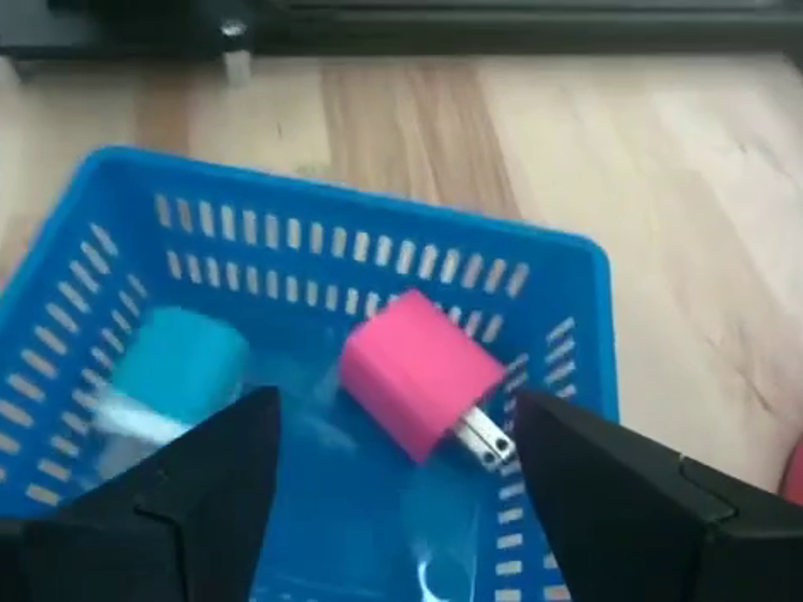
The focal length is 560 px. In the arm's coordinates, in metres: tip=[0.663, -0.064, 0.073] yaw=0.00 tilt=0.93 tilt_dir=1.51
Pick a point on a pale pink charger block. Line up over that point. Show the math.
Pale pink charger block: pixel (419, 373)
Where the gripper would land: (361, 495)
Gap right in the picture ≈ 0.013 m
Gap up in the picture ≈ 0.026 m
Picture right, in the arm's axes = (cos(yaw), sin(yaw)) = (cos(0.00), sin(0.00)) = (1.000, 0.000)
Picture up, in the arm's axes = (-sin(yaw), cos(yaw)) = (0.000, 1.000)
Move = gap right * picture right + gap up * picture up = 0.013 * (1.000, 0.000) + 0.026 * (0.000, 1.000) = (0.013, 0.026) m
Target = tip + move = (0.663, -0.064) + (0.013, 0.026) = (0.676, -0.038) m
Length of the move = sqrt(0.013^2 + 0.026^2) = 0.029 m
Lined up already (within 0.02 m)? 0.029 >= 0.02, so no
